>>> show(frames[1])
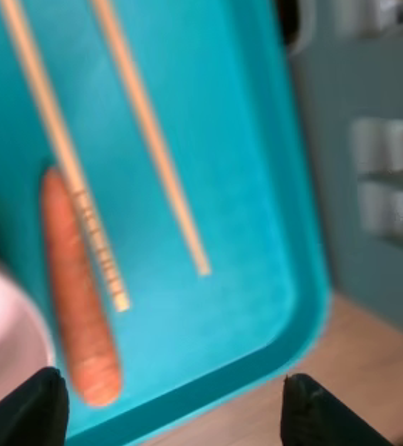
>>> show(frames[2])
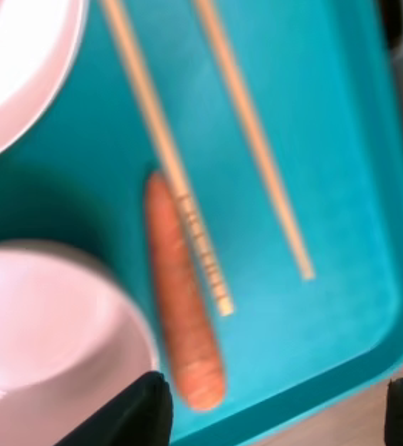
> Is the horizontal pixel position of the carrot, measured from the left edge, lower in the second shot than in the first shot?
no
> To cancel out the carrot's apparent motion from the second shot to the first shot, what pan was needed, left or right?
left
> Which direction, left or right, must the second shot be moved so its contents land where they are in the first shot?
left
